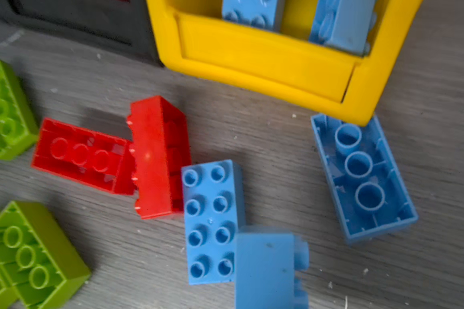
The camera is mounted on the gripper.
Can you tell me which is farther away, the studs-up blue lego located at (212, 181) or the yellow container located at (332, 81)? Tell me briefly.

My answer is the studs-up blue lego.

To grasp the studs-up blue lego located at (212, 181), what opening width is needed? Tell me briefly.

34 mm

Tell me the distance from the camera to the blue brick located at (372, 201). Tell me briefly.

Maybe 130 mm.

